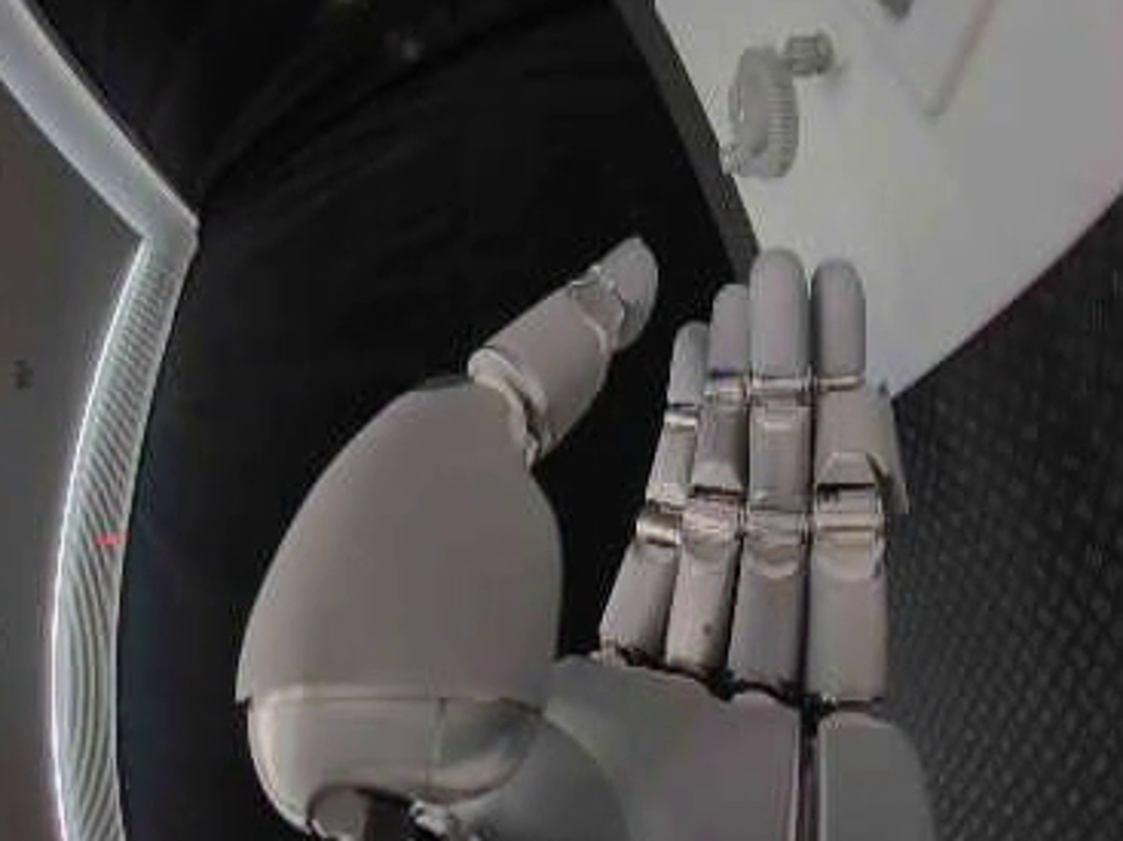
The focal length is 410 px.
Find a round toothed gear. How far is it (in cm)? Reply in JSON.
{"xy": [763, 93], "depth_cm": 18.0}
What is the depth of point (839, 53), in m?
0.12
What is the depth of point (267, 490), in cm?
90.2
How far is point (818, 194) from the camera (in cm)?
17.6
